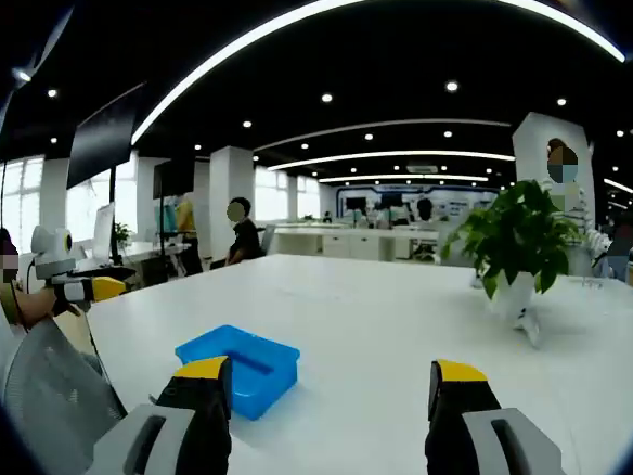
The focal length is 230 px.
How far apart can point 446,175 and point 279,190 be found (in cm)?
382.6

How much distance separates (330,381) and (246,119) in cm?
391.5

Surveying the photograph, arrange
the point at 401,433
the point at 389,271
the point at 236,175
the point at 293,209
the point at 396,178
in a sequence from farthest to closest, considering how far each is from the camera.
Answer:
the point at 293,209 → the point at 396,178 → the point at 236,175 → the point at 389,271 → the point at 401,433

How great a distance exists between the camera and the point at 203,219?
4.396m

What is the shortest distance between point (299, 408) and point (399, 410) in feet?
0.426

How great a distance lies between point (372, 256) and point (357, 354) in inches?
94.60

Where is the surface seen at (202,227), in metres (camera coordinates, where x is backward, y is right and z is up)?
(-4.361, -2.385, 0.237)

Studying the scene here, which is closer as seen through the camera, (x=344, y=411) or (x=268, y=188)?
(x=344, y=411)

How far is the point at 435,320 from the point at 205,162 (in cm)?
515.1

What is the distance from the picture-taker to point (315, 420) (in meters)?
0.215

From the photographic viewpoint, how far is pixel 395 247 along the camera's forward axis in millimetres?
3528

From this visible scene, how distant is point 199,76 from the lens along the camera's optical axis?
1.551 meters

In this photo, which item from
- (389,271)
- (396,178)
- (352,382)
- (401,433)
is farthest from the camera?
(396,178)

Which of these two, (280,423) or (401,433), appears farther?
(280,423)

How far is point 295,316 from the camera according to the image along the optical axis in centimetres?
53.5

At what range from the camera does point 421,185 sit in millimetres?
4556

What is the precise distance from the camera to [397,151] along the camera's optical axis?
4312mm

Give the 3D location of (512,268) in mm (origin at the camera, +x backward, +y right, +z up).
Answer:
(-349, 410, -59)

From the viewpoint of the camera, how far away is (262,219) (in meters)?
5.004

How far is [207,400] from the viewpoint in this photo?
87 millimetres

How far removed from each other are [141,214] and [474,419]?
469.2cm

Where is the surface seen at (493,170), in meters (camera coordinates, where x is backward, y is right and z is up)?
(-3.757, 3.833, 1.537)

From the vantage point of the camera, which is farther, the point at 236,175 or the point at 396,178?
the point at 396,178
